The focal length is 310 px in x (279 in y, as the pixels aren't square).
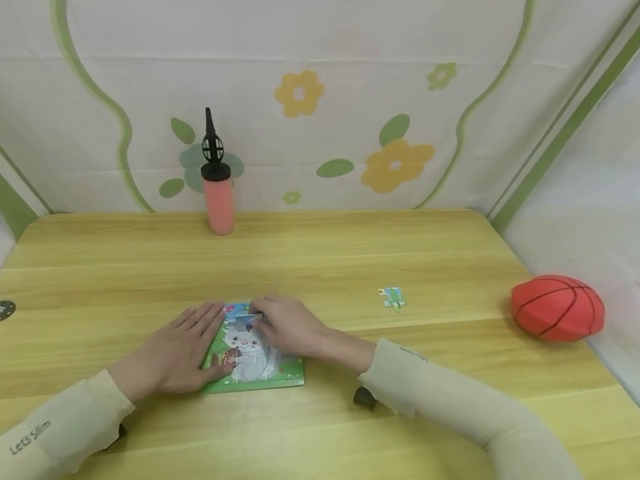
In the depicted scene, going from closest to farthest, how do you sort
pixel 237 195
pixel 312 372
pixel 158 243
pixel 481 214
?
pixel 312 372 < pixel 158 243 < pixel 237 195 < pixel 481 214

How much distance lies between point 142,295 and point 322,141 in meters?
0.440

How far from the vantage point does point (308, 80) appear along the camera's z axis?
19.25 inches

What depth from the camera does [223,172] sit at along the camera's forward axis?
50.5 cm

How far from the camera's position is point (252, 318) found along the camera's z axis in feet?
1.570

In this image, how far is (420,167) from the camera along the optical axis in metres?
0.692

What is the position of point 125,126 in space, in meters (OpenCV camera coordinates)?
(-0.317, -0.205, 0.482)

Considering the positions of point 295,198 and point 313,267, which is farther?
point 295,198

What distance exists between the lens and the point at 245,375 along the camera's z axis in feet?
1.448

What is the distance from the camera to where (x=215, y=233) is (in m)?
0.619

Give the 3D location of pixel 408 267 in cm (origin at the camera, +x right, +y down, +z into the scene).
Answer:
(17.8, 6.2, 64.5)

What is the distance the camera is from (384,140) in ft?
2.021

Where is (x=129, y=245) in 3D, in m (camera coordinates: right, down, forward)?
(-0.361, 0.012, 0.558)

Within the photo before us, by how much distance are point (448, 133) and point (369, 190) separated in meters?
0.194

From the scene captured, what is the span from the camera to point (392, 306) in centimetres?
57.2

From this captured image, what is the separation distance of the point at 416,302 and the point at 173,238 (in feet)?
1.585

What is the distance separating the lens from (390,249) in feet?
2.210

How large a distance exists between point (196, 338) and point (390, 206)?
1.782 ft

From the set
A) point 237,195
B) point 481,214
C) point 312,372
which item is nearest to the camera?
point 312,372

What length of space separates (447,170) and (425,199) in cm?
9.8

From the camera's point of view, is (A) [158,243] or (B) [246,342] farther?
(A) [158,243]

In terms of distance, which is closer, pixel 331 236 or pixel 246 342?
pixel 246 342

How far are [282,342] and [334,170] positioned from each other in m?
0.399
